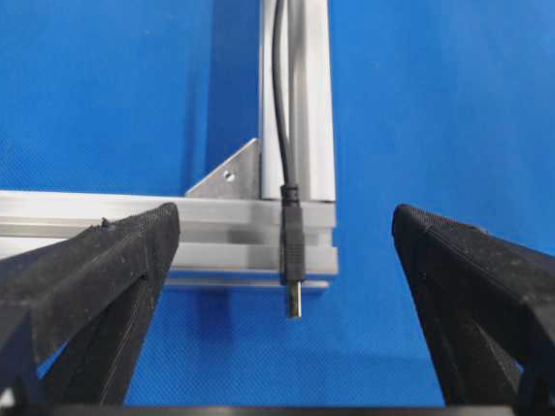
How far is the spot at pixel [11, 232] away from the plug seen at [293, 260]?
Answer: 10.6 cm
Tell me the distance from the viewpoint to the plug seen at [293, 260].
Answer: 22.1 cm
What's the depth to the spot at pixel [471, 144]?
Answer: 28.8 cm
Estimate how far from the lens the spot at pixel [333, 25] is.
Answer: 30.5 cm
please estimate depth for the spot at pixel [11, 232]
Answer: 22.9 cm
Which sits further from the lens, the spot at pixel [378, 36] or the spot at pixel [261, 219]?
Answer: the spot at pixel [378, 36]
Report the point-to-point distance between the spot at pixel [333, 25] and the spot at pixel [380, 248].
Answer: 11.8 cm
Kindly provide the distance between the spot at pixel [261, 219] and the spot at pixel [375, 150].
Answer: 7.1 cm
